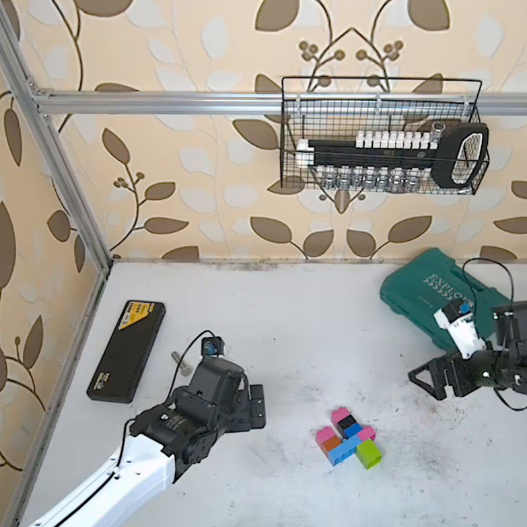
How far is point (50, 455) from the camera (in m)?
0.94
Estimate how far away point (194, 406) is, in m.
0.63
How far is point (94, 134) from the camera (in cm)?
100.2
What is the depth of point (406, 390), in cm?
100.4
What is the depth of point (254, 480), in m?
0.89
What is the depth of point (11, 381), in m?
0.91
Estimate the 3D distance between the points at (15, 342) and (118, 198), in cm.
38.8
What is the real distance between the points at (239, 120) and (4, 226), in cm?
47.7
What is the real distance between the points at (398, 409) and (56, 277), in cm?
76.8
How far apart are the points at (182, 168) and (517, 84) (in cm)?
68.3
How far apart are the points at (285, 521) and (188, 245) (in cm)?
69.8
